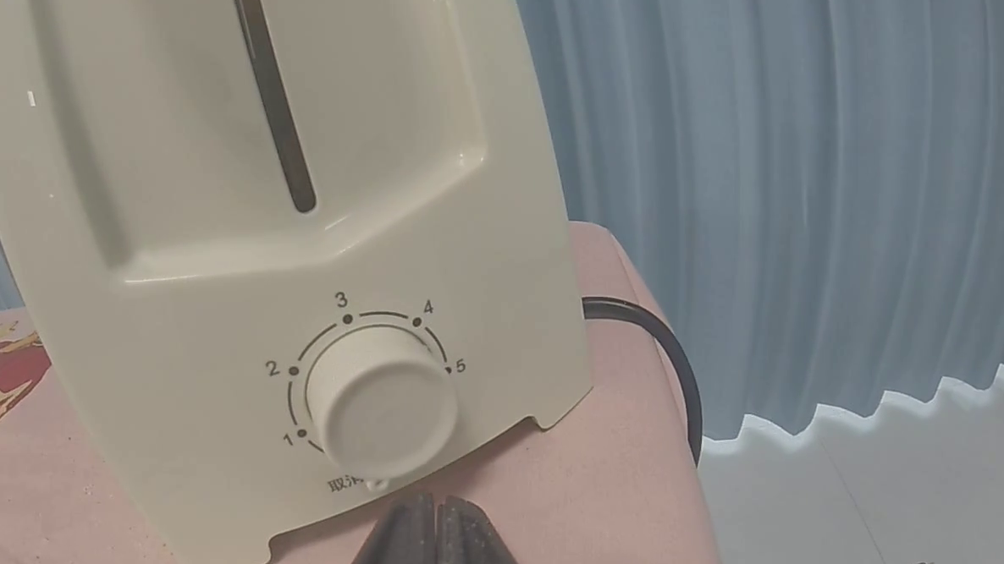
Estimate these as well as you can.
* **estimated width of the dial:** 2.8 cm
